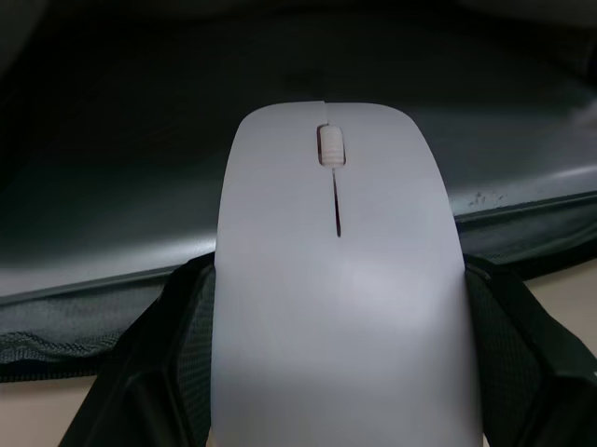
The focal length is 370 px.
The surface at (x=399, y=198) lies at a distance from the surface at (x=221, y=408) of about 0.06 metres.
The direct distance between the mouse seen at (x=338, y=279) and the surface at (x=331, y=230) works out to 0.01 metres.
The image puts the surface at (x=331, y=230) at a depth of 0.08 metres.
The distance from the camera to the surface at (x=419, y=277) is 0.08 metres.
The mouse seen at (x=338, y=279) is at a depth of 0.08 metres.
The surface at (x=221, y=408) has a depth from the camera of 0.07 metres.
